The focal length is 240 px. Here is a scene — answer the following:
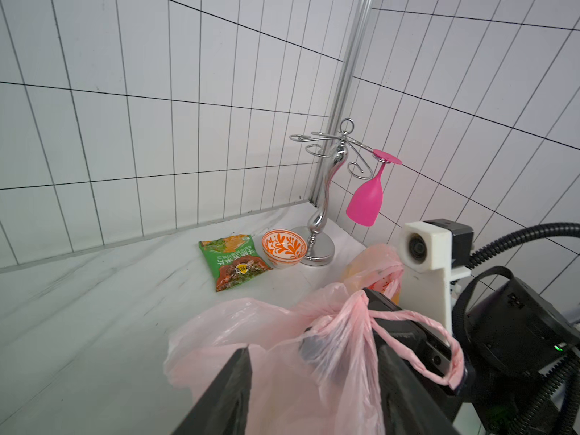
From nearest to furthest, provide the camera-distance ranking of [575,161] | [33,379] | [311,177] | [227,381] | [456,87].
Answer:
[227,381] → [33,379] → [575,161] → [456,87] → [311,177]

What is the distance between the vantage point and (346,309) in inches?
6.18

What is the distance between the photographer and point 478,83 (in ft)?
1.749

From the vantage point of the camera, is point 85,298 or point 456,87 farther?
point 456,87

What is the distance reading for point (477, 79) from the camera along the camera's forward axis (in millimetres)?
534

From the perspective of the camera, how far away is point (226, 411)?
68 mm

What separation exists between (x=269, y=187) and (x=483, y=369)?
2.336 feet

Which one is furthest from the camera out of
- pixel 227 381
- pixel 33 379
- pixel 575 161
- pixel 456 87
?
pixel 456 87

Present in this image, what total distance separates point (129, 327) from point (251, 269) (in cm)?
23.0

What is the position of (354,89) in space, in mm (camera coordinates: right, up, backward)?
(210, 382, -769)

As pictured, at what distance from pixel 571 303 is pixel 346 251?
50.1 cm

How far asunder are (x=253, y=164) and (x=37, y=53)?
17.65 inches

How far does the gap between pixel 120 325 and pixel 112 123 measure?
0.357 meters

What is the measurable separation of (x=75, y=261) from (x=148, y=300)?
0.167m

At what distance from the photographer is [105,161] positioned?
20.91 inches

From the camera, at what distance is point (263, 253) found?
63.9cm

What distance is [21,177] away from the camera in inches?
18.52

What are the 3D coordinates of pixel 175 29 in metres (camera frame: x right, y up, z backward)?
(-0.216, 0.338, -0.486)

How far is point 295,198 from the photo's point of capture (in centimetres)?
95.0

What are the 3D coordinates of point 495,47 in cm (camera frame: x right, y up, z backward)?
(44.7, 34.7, -50.0)

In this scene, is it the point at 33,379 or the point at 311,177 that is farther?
the point at 311,177

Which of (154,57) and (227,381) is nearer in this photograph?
(227,381)

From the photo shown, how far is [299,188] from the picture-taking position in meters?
0.931
